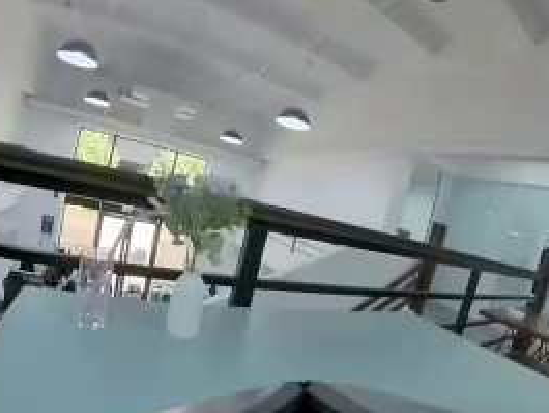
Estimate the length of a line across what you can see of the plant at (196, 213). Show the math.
Actual size ≈ 13.9 cm
Endpoints: (171, 229), (235, 191)
Size in the image = sqrt((235 - 171)^2 + (229 - 191)^2) = 74 px
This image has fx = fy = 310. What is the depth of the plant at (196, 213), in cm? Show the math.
Distance = focal length * actual size / size in the image = 310 * 13.9 / 74 = 58.2 cm
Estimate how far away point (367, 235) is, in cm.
108.5
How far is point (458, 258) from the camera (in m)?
1.464
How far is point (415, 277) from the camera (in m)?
3.909
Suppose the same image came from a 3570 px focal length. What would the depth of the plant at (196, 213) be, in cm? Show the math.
Distance = focal length * actual size / size in the image = 3570 * 13.9 / 74 = 670.6 cm
